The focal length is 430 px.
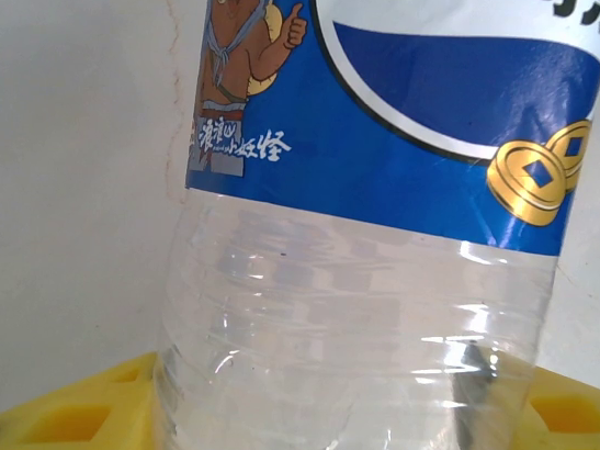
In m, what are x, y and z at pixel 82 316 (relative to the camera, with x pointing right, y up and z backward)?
(-0.088, -0.037, -0.176)

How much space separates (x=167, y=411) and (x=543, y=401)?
5.8 centimetres

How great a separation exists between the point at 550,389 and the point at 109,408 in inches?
2.64

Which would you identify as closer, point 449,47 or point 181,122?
point 449,47

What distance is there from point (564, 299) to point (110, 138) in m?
0.233

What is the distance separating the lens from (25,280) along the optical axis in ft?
0.578

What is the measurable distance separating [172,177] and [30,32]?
0.098m

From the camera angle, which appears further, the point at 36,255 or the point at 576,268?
the point at 576,268

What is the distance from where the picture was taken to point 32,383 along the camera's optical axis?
0.549 feet

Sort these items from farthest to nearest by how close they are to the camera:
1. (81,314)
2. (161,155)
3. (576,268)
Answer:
(576,268) > (161,155) > (81,314)

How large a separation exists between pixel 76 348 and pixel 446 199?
0.550 feet

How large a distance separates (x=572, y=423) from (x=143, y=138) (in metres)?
0.190

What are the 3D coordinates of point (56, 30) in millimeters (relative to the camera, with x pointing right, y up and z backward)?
(-116, 93, -206)

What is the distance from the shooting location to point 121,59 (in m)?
0.207

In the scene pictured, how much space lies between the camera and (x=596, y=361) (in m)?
0.207

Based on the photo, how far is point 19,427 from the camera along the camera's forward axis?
60mm

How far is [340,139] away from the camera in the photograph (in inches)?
2.27

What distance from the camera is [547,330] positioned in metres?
0.207

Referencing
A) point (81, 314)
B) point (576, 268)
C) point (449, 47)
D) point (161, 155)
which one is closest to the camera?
point (449, 47)

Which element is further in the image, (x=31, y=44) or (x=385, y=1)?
(x=31, y=44)

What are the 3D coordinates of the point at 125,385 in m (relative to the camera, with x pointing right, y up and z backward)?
(-0.029, -0.026, -0.072)

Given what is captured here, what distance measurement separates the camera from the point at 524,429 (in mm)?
60

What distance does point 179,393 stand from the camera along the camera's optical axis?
0.073 meters
